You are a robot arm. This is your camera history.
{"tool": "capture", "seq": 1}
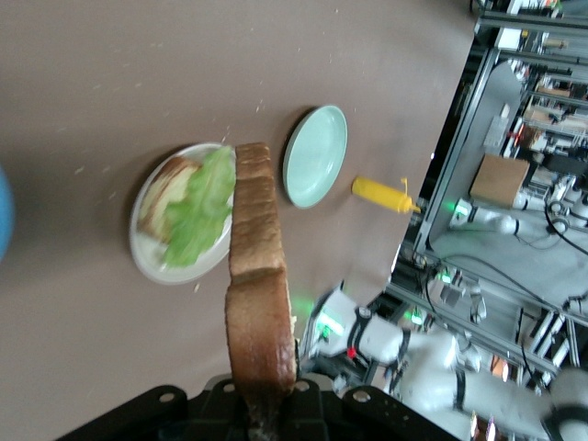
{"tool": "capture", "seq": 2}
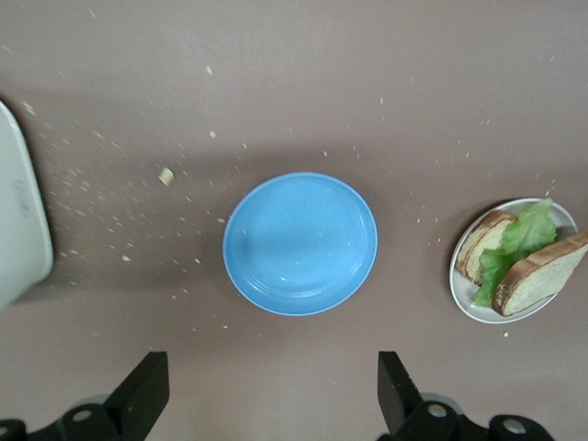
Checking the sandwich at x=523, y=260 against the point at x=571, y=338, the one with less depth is the sandwich at x=523, y=260.
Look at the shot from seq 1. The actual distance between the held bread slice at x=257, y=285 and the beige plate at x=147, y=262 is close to 15 inches.
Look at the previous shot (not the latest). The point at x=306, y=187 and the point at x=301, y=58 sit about 10 inches from each other.
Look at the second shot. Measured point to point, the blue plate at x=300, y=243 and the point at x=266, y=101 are 7 inches apart.
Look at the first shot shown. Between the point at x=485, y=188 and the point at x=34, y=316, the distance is 121 inches.
